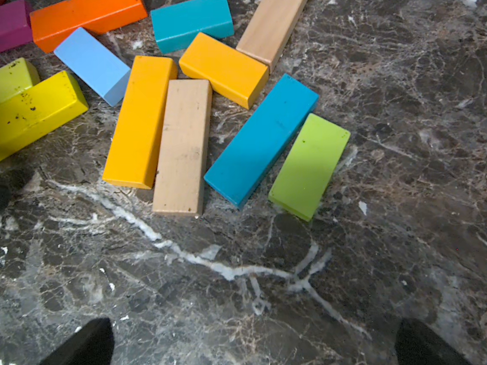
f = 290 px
gripper has to go right for the green block at 309,165?

yes

gripper has to go right for the speckled yellow block at 20,119?

no

In the tool frame, what's the up/down move from the current aim to the green block at 309,165? Use cm.

up: 0.8 centimetres

What's the forward offset of the speckled yellow block at 20,119 from the fingertips along the tool axis? Use cm.

roughly 13.5 centimetres

How far forward must the end effector still travel before its fingertips draw even with the green block at 309,165? Use cm.

roughly 10.1 centimetres

In the picture from the camera on the wrist, what's the up/down difference between the speckled yellow block at 20,119 and the gripper's direction line? Use cm.

up: 2.6 centimetres

